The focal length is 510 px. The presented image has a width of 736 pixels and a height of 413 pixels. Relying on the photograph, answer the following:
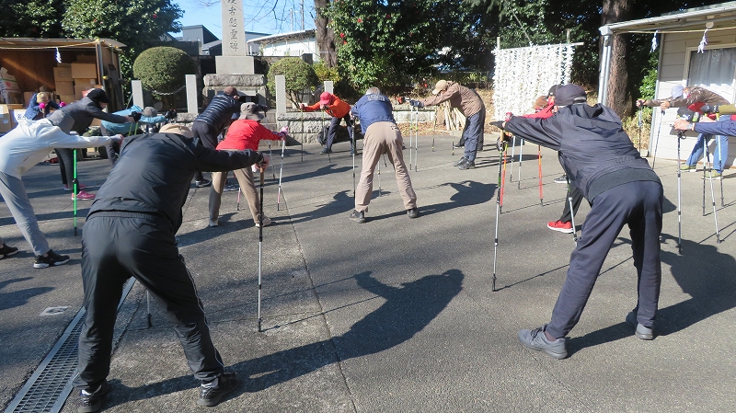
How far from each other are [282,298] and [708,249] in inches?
194

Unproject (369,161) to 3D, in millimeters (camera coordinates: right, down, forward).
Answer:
(20, -638, 7145)

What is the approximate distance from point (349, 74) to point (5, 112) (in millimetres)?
11094

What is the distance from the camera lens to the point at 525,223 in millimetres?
7117

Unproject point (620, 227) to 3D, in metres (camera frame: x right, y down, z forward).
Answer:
(1.77, 0.15, 3.54)

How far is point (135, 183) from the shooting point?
306 centimetres

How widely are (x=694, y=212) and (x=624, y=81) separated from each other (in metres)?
7.96

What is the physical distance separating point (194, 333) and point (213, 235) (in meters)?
3.90

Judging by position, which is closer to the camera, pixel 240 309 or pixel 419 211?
pixel 240 309

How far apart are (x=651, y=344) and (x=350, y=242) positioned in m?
3.59

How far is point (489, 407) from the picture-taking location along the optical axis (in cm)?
319

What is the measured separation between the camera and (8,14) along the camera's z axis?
18.1 metres

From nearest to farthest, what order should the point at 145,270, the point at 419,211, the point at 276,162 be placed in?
the point at 145,270 < the point at 419,211 < the point at 276,162

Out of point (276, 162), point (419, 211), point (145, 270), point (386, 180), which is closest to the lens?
point (145, 270)

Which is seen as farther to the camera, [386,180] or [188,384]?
[386,180]

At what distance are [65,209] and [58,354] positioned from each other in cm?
521

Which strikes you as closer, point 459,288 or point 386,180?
point 459,288

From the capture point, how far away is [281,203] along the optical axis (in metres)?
8.63

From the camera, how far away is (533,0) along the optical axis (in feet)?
53.9

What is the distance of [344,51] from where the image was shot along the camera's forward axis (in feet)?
61.1

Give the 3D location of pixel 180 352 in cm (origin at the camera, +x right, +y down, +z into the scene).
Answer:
(-147, 115, 396)

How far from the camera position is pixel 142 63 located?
16.5m

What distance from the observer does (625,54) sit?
13.6 meters
